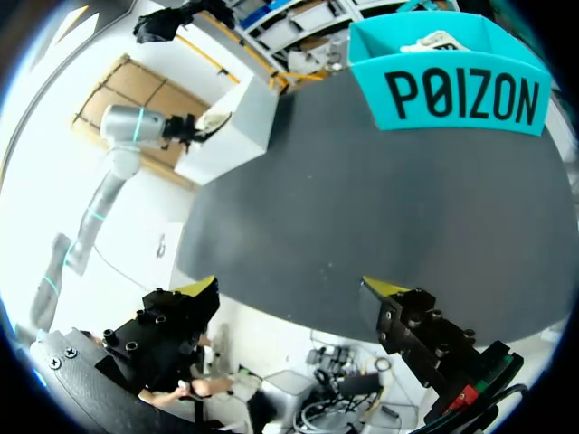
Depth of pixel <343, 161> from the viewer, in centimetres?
~35.5 centimetres

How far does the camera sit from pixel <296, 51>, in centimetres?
~180.3 centimetres

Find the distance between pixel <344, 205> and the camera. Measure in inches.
~12.6 inches

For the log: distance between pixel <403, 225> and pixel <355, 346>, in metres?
~0.793 metres

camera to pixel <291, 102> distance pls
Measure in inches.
~22.1 inches

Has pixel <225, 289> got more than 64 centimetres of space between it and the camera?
no

